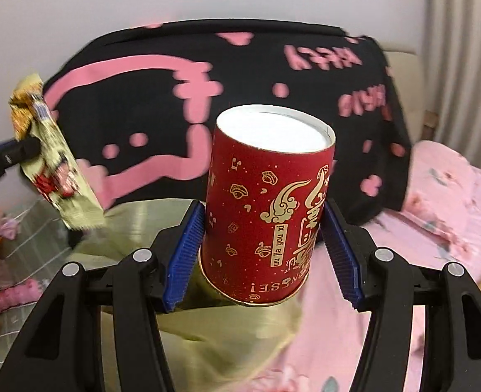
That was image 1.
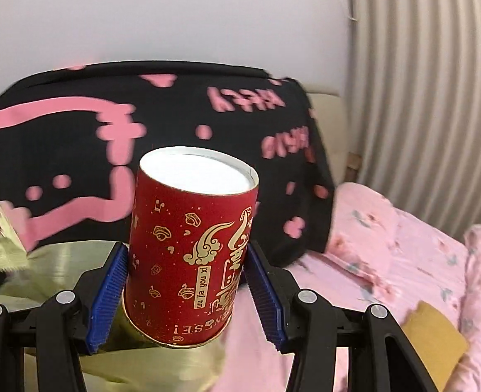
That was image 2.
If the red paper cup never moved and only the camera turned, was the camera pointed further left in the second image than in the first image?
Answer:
No
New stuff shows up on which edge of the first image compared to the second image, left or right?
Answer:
Left
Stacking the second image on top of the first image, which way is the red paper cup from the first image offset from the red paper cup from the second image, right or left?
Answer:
Right
